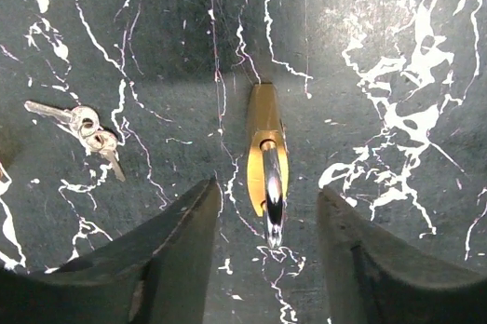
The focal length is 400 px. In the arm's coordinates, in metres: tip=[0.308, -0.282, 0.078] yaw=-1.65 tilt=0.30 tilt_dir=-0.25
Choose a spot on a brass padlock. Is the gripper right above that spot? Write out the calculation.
Brass padlock: at (265, 147)
Spot straight below the gripper: (263, 169)
Gap right in the picture ≈ 0.002 m
Gap up in the picture ≈ 0.004 m
Picture right, in the arm's axes = (cos(yaw), sin(yaw)) = (cos(-1.65), sin(-1.65)) = (-0.079, -0.997)
Picture up, in the arm's axes = (-sin(yaw), cos(yaw)) = (0.997, -0.079)
Move = gap right · picture right + gap up · picture up = 0.002 · (-0.079, -0.997) + 0.004 · (0.997, -0.079) = (0.004, -0.002) m
Goal = tip + move = (0.308, -0.282) + (0.004, -0.002) = (0.312, -0.284) m
Distance to move = √(0.004² + (-0.002)²) = 0.004 m
Lined up (within 0.02 m)? 0.004 < 0.02, so yes
